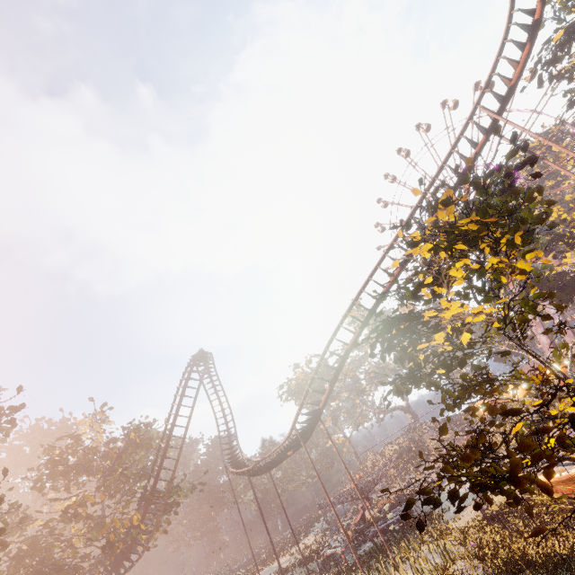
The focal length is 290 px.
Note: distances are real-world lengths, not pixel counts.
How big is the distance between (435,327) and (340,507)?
196ft

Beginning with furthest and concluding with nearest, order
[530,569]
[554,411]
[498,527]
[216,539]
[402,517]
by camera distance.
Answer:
[216,539], [498,527], [530,569], [402,517], [554,411]

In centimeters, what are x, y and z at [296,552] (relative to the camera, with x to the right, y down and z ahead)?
(106, 3296, 3581)

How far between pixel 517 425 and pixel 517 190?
3.47 meters

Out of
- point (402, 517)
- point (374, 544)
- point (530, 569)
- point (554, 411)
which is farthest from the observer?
point (374, 544)

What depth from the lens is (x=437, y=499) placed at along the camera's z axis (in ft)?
13.2

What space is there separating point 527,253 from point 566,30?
3982 cm

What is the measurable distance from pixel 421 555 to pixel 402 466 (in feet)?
134

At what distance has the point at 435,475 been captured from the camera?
112ft

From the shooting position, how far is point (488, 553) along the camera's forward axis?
1181cm

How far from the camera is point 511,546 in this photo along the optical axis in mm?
13008

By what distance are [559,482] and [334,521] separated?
43678mm

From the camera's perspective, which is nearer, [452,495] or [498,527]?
[452,495]

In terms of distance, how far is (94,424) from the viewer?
3102cm

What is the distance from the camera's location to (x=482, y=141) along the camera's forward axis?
16.8 m

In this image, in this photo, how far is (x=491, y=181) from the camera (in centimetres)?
438

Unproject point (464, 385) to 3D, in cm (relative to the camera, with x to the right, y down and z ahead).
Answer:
(372, 206, 603)

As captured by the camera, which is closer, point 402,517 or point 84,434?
point 402,517

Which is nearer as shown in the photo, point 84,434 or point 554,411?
point 554,411

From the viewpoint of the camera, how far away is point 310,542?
36.8m

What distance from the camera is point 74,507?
22.3 meters

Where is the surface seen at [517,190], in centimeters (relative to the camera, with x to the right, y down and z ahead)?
(362, -154, 454)

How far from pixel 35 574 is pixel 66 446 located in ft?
42.5
